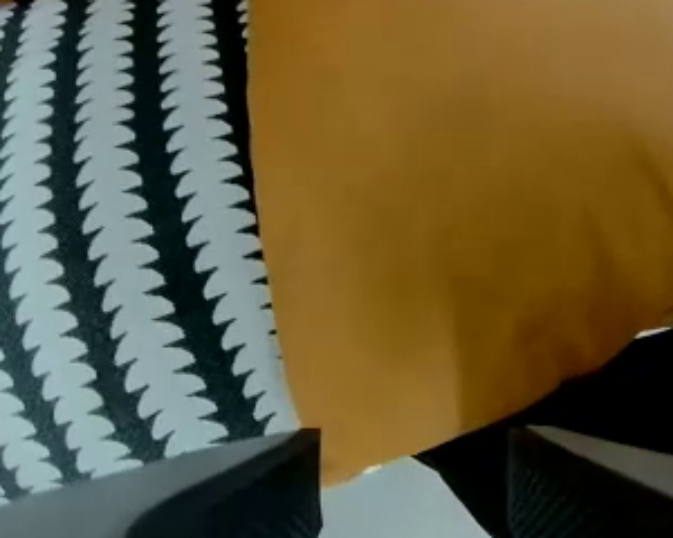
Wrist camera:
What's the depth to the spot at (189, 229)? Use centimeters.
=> 22.2 cm
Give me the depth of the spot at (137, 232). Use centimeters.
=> 21.7 cm
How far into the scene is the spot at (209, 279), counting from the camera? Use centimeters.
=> 22.0 cm
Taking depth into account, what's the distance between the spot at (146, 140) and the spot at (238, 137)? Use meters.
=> 0.065 m
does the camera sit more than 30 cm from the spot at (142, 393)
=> No
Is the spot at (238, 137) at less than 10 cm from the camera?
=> No
